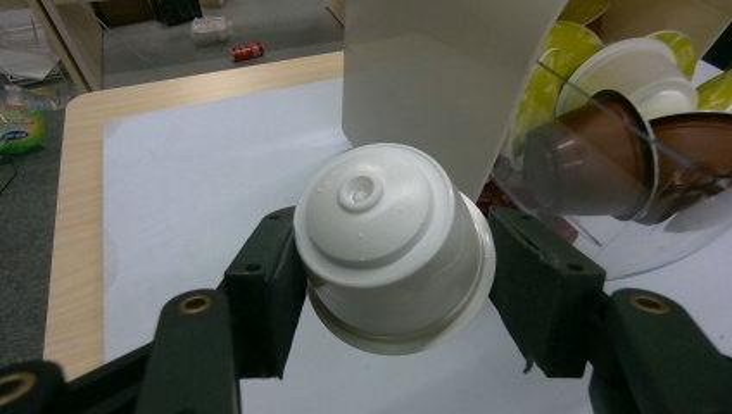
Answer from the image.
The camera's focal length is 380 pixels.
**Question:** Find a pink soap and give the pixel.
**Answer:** I don't see a pink soap.

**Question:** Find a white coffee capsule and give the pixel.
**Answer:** (392, 247)

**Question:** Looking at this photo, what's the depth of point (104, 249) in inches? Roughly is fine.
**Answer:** Point (104, 249) is at a depth of 10 inches.

